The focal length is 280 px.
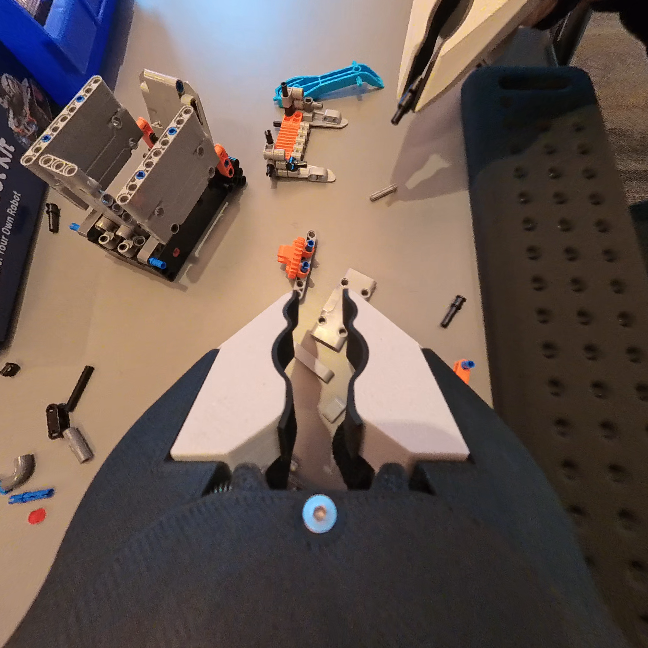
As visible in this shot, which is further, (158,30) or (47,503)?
(158,30)

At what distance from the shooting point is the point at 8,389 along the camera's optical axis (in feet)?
0.634

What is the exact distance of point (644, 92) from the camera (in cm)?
113.7

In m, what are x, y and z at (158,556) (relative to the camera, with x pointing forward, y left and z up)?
(0.044, 0.026, -0.037)

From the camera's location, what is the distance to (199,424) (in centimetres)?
6.9

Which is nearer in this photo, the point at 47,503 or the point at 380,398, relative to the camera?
the point at 380,398

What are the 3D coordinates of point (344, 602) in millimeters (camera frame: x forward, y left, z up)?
(40, -3, -40)

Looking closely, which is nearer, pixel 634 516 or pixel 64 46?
pixel 634 516

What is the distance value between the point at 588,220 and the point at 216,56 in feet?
1.155

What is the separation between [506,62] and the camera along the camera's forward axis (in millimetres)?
247

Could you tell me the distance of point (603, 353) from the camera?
0.537 feet

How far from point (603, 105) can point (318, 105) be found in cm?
161.6

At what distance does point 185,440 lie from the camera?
0.065 metres

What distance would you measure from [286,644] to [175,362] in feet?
0.612

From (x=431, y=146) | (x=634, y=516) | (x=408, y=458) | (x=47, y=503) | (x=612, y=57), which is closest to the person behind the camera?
(x=408, y=458)

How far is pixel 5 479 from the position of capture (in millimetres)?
172

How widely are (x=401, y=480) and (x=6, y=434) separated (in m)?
0.267

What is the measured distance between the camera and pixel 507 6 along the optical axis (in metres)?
0.127

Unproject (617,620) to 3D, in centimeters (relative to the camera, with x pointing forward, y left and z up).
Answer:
(13.2, -13.9, -14.0)

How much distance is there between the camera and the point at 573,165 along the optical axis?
197 millimetres

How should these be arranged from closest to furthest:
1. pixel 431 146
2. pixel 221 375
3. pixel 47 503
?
pixel 221 375, pixel 47 503, pixel 431 146

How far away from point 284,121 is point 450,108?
0.477 ft

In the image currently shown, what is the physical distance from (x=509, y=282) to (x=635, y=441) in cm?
10.7
